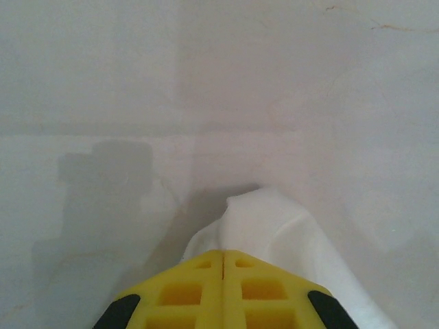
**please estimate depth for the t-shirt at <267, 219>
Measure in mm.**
approximately 116 mm

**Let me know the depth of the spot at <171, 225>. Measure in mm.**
approximately 106 mm

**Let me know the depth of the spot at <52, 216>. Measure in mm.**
approximately 91 mm

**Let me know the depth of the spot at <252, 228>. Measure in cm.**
approximately 11.2 cm

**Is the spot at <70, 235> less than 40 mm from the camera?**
no

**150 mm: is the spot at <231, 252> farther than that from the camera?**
no

